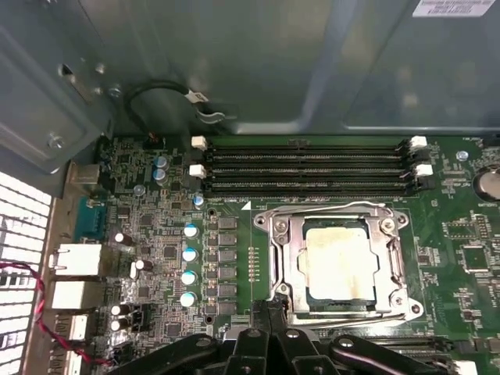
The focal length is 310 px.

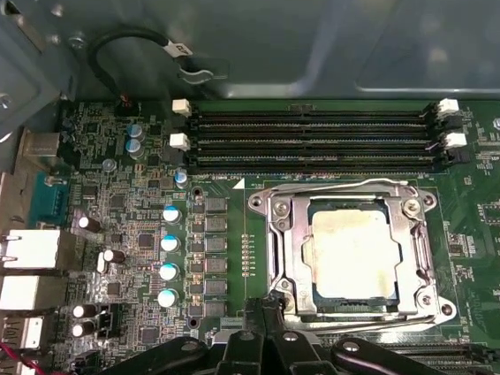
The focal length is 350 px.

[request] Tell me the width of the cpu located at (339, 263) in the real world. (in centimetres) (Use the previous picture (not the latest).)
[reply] Maybe 5.0cm.
